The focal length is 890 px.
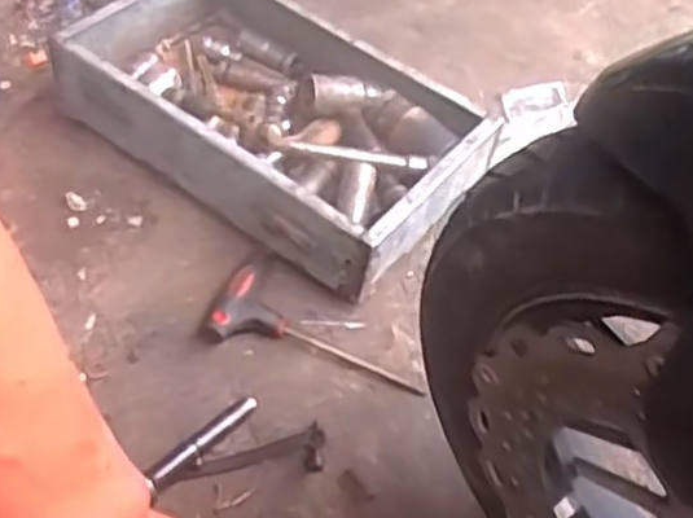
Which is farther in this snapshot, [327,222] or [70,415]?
[327,222]

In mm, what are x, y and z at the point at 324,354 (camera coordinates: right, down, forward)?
(-17, 73, 682)

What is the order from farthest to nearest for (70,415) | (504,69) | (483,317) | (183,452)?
(504,69)
(183,452)
(483,317)
(70,415)

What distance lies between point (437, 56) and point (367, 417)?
0.435 m

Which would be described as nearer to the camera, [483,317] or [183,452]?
[483,317]

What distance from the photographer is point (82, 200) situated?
762 mm

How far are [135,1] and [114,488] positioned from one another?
1.940ft

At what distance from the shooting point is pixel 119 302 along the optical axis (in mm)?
697

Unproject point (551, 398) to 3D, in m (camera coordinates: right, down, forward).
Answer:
(0.097, 0.066, 0.419)

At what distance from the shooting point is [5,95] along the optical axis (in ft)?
2.797

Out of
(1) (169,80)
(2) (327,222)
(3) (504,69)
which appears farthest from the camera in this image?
(3) (504,69)

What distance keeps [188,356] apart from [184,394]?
0.033 m

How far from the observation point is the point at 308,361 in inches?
26.67

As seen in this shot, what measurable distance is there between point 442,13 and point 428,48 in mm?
68

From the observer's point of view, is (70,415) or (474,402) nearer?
(70,415)

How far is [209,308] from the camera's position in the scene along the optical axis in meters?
0.691

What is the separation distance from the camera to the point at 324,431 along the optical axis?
2.100 ft

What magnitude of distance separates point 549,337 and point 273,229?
1.155 ft

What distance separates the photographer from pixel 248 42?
857 millimetres

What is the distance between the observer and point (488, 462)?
1.637 feet

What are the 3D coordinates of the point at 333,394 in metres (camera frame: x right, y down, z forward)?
(-0.010, 0.101, 0.666)

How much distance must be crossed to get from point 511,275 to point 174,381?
0.343 meters

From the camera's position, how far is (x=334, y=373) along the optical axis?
2.215 ft
